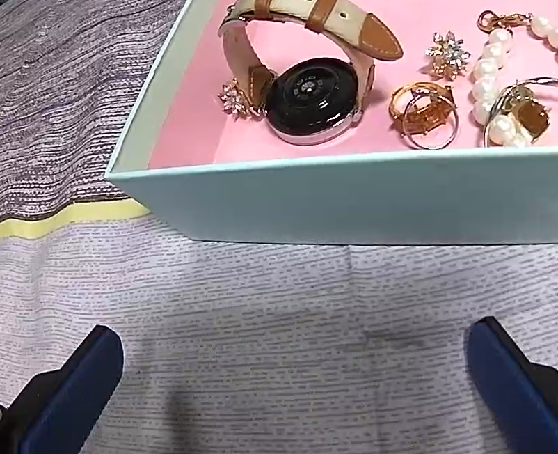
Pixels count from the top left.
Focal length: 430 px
| line length the bedspread at pixel (282, 431) to the spot at (243, 184) | 7.2 centimeters |
| camera depth of the bedspread at pixel (282, 431) | 11.6 centimeters |
| true distance the box at pixel (456, 191) to the spot at (490, 161) | 1.5 centimeters |
| the spot at (36, 419) depth from viewpoint | 6.7 centimeters |
| the box at pixel (456, 191) z distance from camera | 9.3 centimeters |
